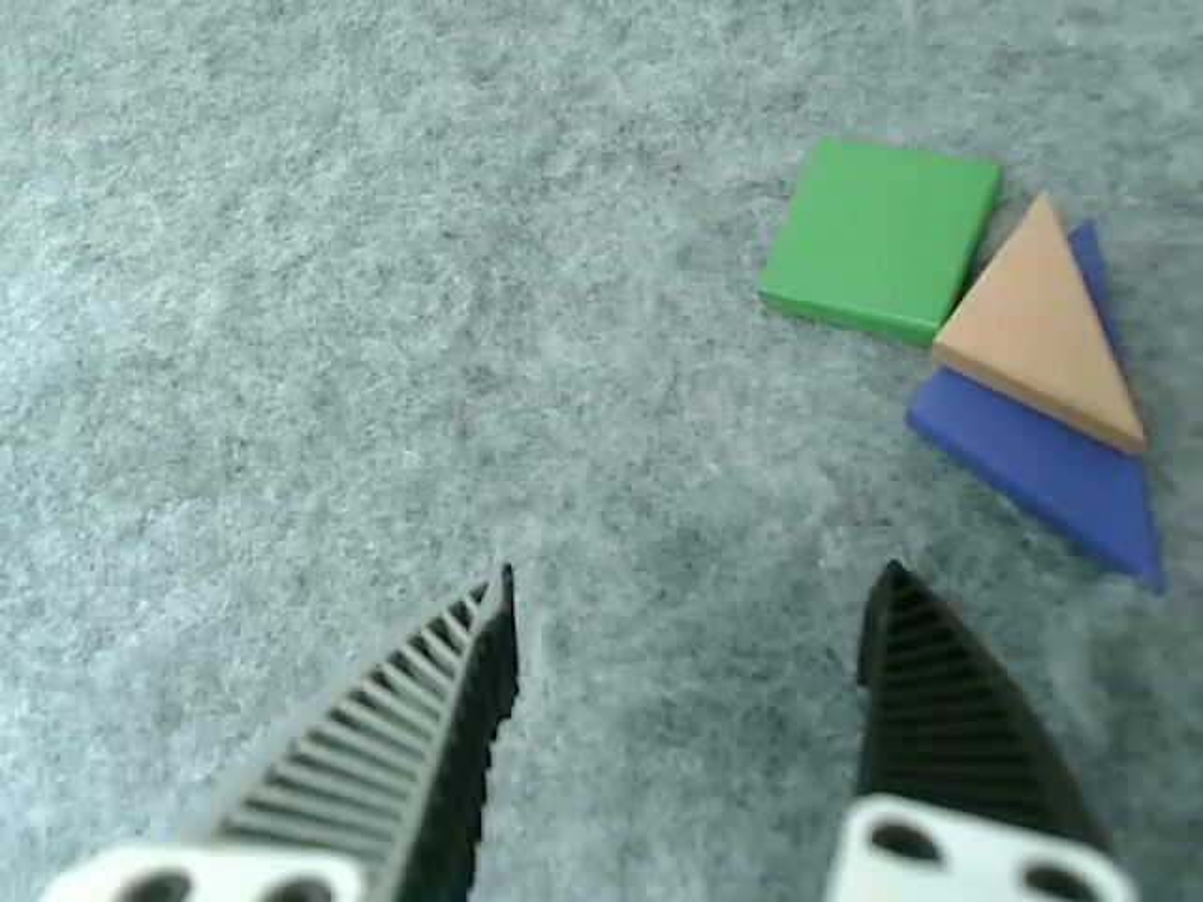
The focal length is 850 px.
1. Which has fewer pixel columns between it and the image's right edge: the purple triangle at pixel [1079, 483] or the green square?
the purple triangle
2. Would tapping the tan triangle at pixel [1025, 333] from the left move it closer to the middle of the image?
no
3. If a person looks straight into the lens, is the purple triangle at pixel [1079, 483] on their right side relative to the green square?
no
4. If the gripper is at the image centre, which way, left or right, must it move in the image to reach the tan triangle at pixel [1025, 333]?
right
